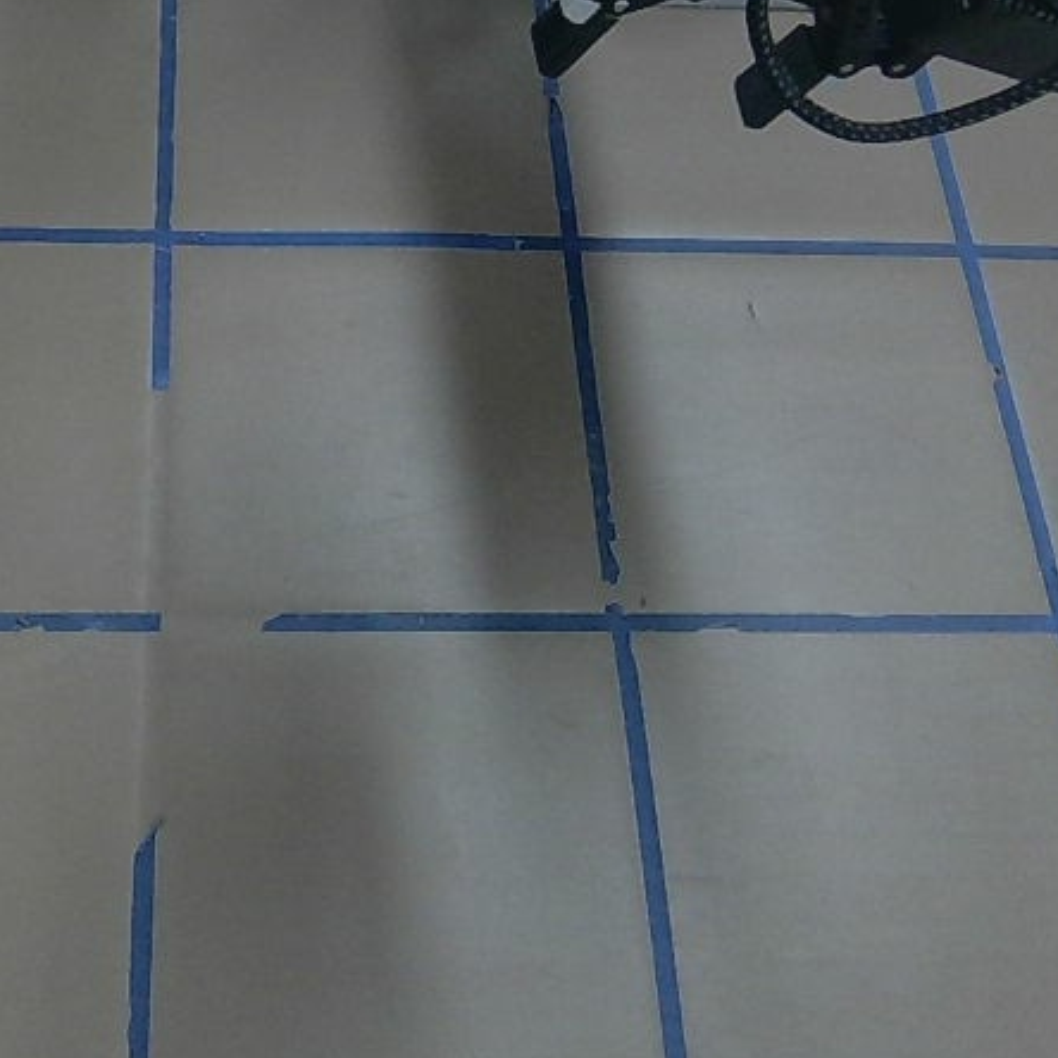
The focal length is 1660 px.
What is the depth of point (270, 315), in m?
0.95
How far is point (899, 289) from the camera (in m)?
0.98
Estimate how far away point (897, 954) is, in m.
0.79
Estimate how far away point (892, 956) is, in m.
0.79
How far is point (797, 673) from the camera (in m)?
0.85
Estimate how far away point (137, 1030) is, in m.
0.75
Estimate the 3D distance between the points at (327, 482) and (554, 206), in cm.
23.1
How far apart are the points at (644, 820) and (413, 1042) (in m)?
0.16
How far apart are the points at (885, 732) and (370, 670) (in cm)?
26.3
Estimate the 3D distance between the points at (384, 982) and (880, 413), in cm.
42.3
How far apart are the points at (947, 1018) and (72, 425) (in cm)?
52.2
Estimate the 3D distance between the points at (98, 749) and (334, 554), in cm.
15.8
